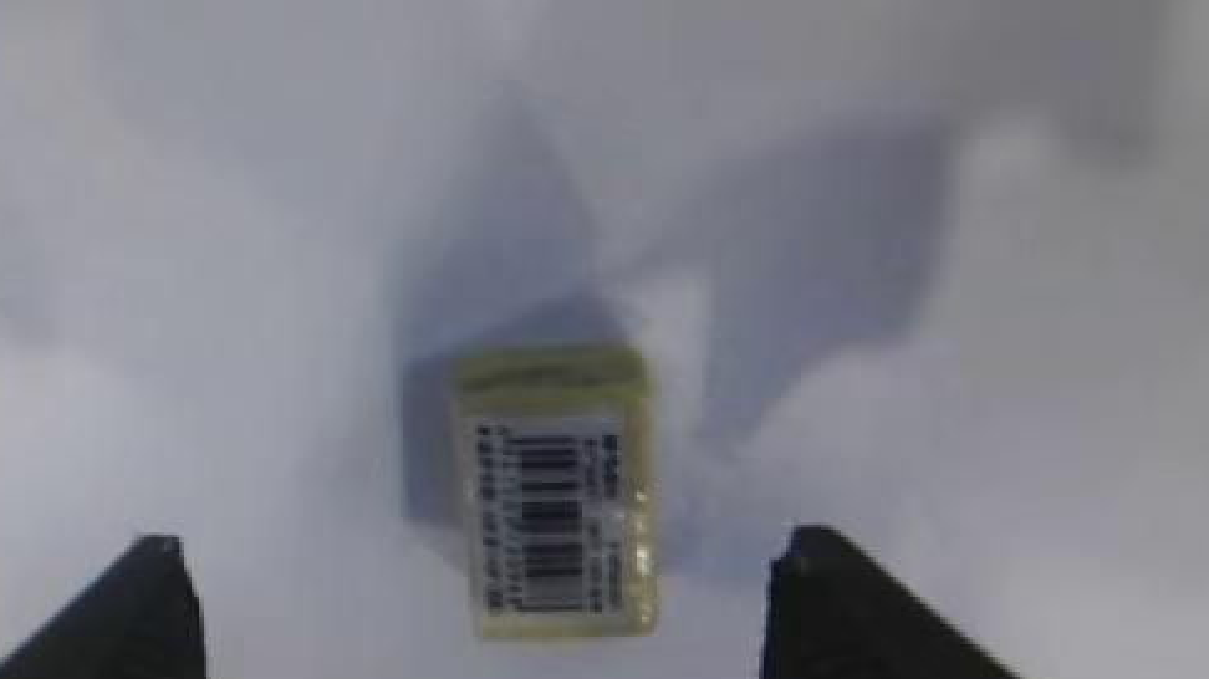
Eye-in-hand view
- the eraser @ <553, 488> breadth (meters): 0.02
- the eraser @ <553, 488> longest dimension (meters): 0.03
